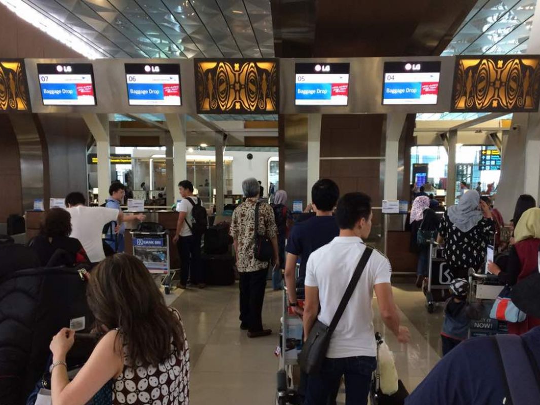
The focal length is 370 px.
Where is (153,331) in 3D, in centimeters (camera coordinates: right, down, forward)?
(-40, 44, 129)

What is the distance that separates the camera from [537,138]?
6.65 metres

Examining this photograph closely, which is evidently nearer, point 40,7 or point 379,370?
point 379,370

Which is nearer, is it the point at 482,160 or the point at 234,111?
the point at 234,111

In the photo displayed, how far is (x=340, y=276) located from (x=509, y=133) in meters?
7.86

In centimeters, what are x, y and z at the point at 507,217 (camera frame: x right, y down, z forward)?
(522, 34, 819)

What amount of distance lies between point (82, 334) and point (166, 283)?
4623 millimetres

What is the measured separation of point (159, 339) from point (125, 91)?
5792 mm

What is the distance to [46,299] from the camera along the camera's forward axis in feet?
4.86

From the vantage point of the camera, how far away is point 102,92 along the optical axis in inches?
245

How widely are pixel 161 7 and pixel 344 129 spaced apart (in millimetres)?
5060

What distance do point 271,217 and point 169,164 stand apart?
33.6 ft

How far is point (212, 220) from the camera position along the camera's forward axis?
8.81m

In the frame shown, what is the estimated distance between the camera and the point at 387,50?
293 inches

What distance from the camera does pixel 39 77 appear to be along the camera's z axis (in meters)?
6.19

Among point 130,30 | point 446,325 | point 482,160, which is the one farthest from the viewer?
point 482,160

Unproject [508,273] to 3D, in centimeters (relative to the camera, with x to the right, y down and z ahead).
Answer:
(168, 50, 263)

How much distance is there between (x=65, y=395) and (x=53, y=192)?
33.1 ft

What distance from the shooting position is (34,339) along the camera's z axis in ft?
4.68

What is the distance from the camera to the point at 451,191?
1286 cm

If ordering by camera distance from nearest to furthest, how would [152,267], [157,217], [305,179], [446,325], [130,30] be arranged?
[446,325] → [152,267] → [157,217] → [305,179] → [130,30]

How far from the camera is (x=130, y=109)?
6.26 m

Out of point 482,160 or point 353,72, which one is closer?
point 353,72
